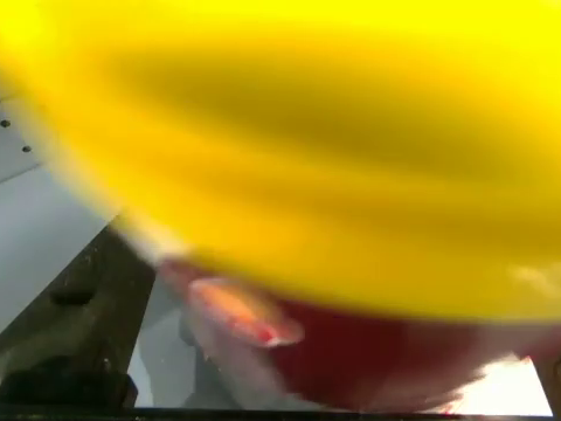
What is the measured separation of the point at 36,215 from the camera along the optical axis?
244 mm

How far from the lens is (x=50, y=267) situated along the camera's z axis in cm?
22.7

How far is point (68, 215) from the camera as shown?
0.245 meters

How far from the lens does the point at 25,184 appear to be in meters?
0.255

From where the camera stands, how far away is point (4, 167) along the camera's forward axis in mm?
254

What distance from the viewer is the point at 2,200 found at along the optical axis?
0.813ft

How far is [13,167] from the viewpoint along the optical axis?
0.840 ft

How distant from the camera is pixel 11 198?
0.817 feet
